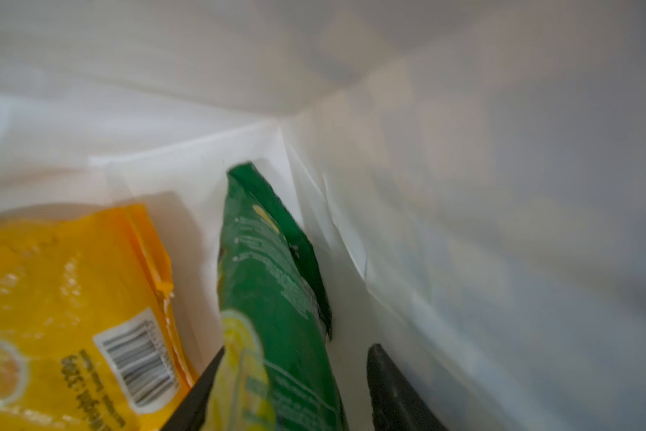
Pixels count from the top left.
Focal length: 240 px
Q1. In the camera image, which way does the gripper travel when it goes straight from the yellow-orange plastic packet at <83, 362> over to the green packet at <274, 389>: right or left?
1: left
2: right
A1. 2

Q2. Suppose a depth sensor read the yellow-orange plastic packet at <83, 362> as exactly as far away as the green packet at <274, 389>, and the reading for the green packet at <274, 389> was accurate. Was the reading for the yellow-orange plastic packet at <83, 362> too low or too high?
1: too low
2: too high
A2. 1

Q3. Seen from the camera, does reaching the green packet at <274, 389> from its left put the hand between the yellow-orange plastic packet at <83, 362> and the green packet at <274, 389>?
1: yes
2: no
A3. 1

